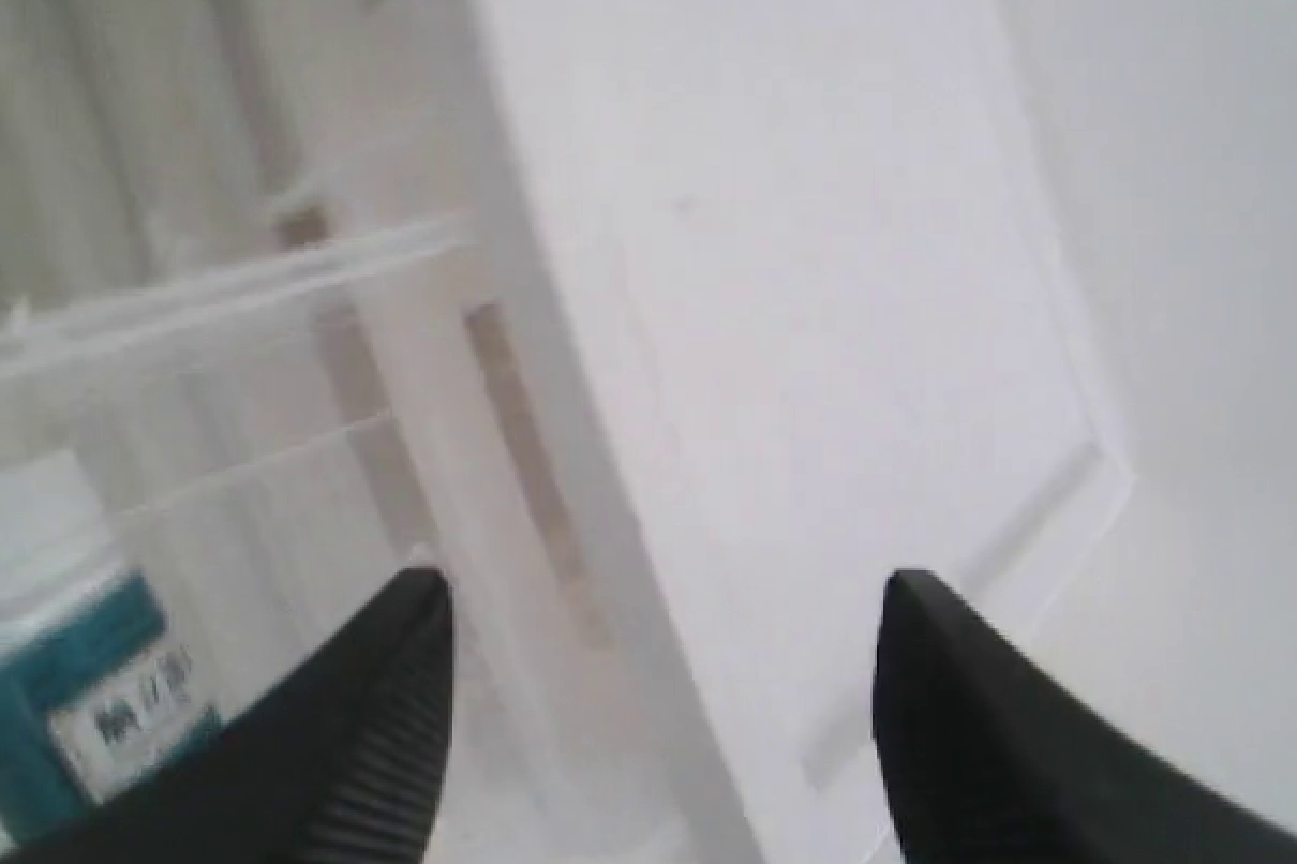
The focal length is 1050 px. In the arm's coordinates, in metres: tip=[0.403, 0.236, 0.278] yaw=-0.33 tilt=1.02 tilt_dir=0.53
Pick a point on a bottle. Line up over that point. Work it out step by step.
Bottle: at (84, 689)
Where the gripper would land: (201, 672)
Error right in the picture ≈ -0.021 m
Error up in the picture ≈ -0.003 m
Picture right, in the arm's axes = (cos(yaw), sin(yaw)) = (cos(-0.33), sin(-0.33)) = (0.946, -0.324)
Picture up, in the arm's axes = (-sin(yaw), cos(yaw)) = (0.324, 0.946)
Move = error right · picture right + error up · picture up = -0.021 · (0.946, -0.324) + (-0.003) · (0.324, 0.946) = (-0.021, 0.004) m
Target = tip + move = (0.403, 0.236) + (-0.021, 0.004) = (0.382, 0.240) m
Length of the move = √((-0.021)² + 0.004²) = 0.021 m
Already lined up (within 0.02 m)? 0.021 ≥ 0.02, so no
